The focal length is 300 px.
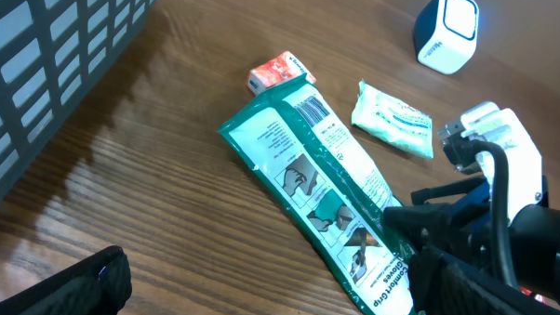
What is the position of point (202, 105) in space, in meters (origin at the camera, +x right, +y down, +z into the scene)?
(-0.085, -0.057, 0.328)

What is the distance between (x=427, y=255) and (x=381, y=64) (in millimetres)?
466

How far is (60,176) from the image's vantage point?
0.24 meters

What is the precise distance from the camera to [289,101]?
32.8 centimetres

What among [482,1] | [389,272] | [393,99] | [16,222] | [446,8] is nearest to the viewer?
[16,222]

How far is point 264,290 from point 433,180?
0.28 metres

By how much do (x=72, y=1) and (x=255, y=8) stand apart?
0.31 m

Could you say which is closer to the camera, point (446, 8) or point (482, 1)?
point (446, 8)

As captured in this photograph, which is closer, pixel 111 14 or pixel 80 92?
pixel 111 14

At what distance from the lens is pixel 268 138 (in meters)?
0.30

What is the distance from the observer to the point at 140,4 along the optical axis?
288 millimetres

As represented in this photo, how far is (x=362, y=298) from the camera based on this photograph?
0.29 metres

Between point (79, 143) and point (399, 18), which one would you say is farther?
point (399, 18)

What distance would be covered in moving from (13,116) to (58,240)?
97 mm

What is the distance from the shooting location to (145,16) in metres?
0.32

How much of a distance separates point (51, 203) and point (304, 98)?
257mm

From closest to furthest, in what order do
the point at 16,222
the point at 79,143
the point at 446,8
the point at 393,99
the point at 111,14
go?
1. the point at 16,222
2. the point at 111,14
3. the point at 79,143
4. the point at 393,99
5. the point at 446,8

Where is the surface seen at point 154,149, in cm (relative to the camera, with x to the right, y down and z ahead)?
(-11.9, -0.8, 28.4)

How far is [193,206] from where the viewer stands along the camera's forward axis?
273 millimetres

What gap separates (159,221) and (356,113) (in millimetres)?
267

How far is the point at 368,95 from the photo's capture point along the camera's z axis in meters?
0.40

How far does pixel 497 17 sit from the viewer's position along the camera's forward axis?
24.28 inches

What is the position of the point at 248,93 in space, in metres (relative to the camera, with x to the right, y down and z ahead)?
(-0.037, -0.077, 0.361)
